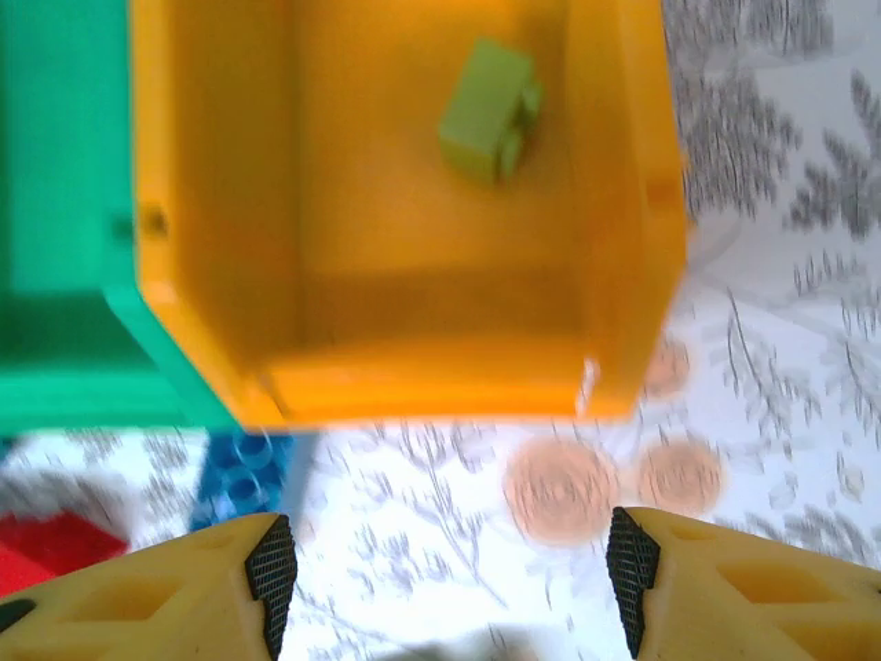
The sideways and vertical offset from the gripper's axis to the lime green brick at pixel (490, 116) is 0.013 meters right and 0.062 meters up.
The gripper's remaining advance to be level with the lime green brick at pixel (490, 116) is 0.101 meters.
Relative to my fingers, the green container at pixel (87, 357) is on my left.
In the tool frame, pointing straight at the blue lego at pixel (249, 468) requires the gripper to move down.
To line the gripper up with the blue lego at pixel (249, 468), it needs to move 0.067 meters left.
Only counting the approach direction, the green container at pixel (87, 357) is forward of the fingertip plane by 0.082 meters.
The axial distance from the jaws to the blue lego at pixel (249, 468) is 0.077 meters.
